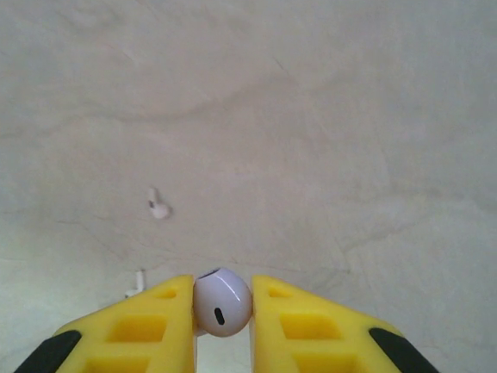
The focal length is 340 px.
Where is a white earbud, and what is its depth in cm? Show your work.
Location: (222, 295)
Endpoints: (222, 268), (222, 336)
Size in pixels = 336 - 268 = 68 px
True size ~ 1.7 cm
Distance from the camera = focal length * true size / size in pixels = 340 * 1.7 / 68 = 8.5 cm
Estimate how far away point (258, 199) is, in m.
0.312
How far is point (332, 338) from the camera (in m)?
0.068
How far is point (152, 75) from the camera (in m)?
0.362
